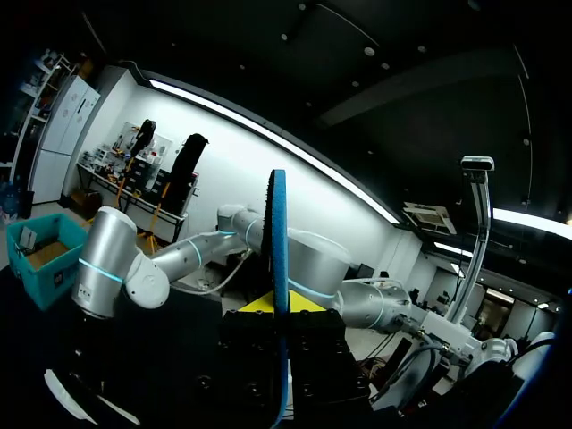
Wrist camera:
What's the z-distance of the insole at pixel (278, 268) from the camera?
9 cm.
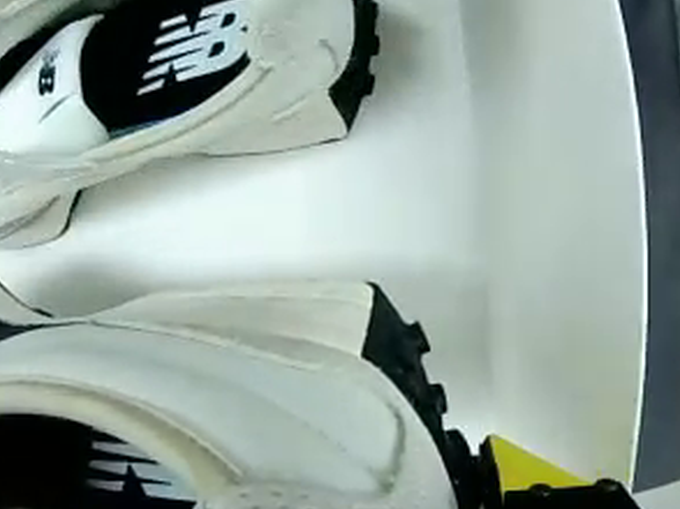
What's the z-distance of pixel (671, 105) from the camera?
20 cm.
